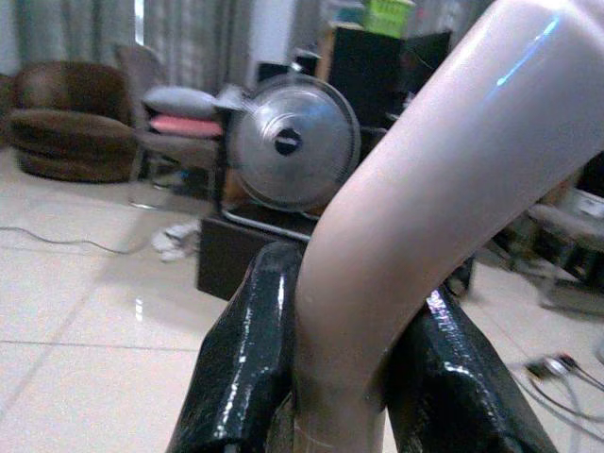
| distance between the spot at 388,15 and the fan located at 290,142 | 47.8 centimeters |
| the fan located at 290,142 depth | 110.5 centimeters |
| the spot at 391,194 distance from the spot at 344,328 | 2.3 centimeters |
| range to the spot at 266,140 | 111.7 centimeters |
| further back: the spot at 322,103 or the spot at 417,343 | The spot at 322,103 |
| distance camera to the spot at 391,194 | 5.8 centimeters |
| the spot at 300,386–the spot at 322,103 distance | 108.4 centimeters |
